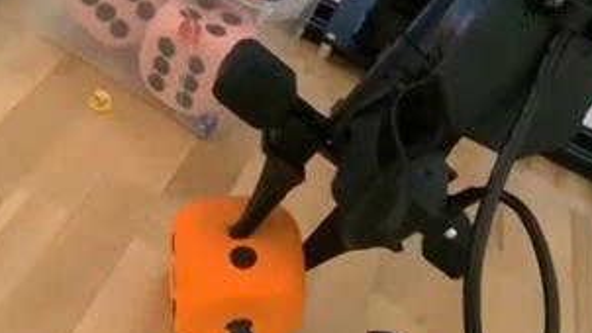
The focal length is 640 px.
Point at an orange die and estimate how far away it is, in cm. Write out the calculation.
Location: (238, 275)
Edges: (169, 274), (304, 274)
Apparent span = 304 - 169 = 135 px
Real span ~ 8.3 cm
Depth = focal length * real span / apparent span = 640 * 8.3 / 135 = 39.3 cm
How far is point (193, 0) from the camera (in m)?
0.470
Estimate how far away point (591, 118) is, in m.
0.801
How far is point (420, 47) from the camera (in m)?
0.315
